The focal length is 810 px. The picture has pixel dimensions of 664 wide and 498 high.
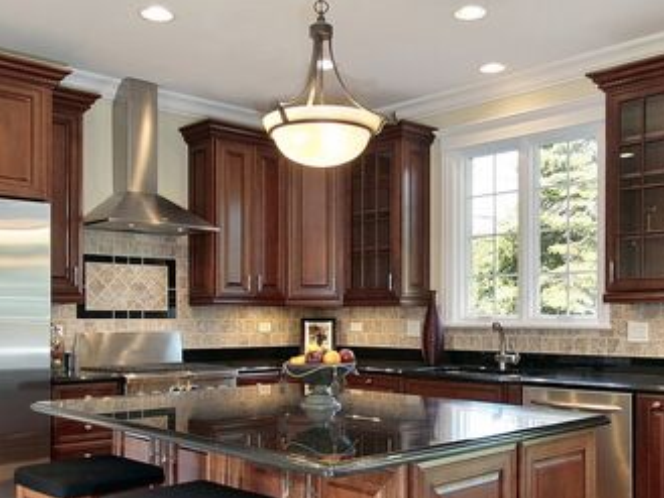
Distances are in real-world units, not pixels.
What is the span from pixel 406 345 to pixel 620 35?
95.2 inches

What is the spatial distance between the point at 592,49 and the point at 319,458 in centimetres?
357

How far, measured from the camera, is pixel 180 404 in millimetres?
2799

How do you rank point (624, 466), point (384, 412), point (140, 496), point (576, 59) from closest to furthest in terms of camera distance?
point (140, 496)
point (384, 412)
point (624, 466)
point (576, 59)

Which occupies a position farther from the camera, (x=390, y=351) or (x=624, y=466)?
(x=390, y=351)

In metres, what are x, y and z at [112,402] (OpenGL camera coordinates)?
(-0.79, -0.56, -2.85)

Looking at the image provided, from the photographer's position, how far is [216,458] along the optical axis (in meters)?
2.47

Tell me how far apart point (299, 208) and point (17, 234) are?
2.15m

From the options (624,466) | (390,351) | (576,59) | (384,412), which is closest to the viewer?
(384,412)

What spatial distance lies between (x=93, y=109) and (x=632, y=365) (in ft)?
11.7

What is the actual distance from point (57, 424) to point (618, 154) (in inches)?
129

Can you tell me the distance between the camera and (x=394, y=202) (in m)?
5.43

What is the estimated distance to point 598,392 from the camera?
3868 millimetres

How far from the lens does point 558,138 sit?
503 centimetres

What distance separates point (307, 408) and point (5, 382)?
1.99m

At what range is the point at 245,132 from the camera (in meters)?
5.59

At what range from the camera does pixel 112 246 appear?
517cm

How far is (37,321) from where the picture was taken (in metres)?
4.03

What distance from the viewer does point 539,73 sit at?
4.96 m

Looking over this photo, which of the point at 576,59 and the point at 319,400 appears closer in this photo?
the point at 319,400

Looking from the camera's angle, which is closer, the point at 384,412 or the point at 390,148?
the point at 384,412

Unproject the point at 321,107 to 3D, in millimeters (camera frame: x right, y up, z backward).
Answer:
(-35, 458, -2752)

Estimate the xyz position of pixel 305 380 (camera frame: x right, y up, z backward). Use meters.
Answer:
(-0.09, -0.46, -2.74)
